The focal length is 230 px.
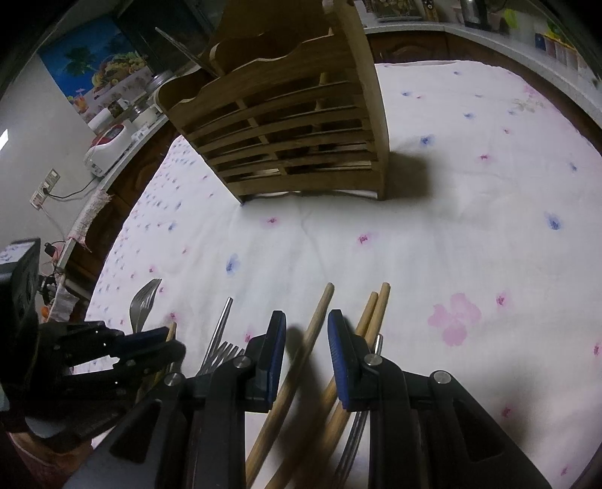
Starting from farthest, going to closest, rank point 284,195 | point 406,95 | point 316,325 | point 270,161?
point 406,95 > point 284,195 > point 270,161 > point 316,325

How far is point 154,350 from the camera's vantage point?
12.0cm

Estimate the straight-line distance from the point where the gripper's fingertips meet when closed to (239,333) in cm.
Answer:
5.1

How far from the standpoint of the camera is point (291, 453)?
9.3cm

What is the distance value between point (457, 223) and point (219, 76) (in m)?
0.177

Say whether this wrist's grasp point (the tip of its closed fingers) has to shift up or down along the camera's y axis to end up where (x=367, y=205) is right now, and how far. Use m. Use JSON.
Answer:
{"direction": "up", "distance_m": 0.074}

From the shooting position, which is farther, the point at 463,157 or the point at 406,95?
the point at 406,95

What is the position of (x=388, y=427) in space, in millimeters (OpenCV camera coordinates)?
(22, 45, 46)

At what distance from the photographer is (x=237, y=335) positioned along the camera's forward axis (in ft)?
0.479

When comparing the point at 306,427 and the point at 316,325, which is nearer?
the point at 306,427

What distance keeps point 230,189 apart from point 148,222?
0.206 m

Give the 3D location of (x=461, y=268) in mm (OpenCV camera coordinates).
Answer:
(92, 6, 113)

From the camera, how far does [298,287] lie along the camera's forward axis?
0.149m

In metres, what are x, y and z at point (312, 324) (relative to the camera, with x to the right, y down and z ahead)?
(0.004, 0.039, 0.132)

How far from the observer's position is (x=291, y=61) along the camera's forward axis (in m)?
0.088

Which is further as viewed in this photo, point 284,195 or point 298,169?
point 284,195

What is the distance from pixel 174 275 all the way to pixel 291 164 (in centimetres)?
15.6

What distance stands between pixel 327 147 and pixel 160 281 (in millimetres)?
209

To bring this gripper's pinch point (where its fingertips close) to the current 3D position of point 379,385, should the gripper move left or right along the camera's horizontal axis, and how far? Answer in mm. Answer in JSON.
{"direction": "right", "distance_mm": 23}

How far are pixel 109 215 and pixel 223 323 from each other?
40.21 inches

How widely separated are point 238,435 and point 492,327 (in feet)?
0.413

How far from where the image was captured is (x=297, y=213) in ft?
0.603

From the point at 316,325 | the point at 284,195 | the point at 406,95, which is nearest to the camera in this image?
the point at 316,325

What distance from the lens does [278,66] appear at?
0.302 feet

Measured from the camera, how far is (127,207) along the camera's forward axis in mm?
827

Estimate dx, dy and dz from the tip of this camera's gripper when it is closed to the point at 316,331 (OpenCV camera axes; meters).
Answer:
(0.006, 0.007, 0.000)

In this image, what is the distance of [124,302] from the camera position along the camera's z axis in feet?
0.750
